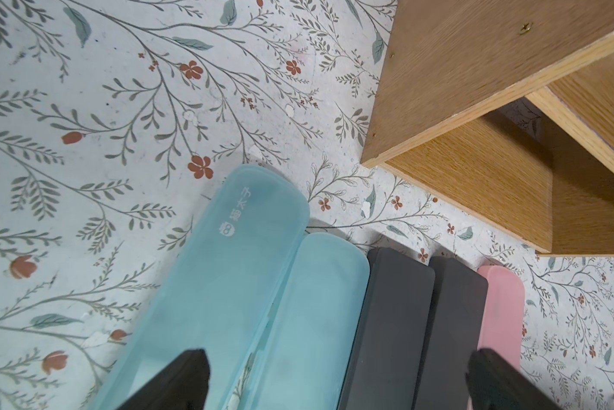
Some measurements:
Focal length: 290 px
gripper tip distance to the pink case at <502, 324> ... 33.1 centimeters.
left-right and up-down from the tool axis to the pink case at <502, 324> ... Right by 19.0 centimeters, down by 19.6 centimeters.
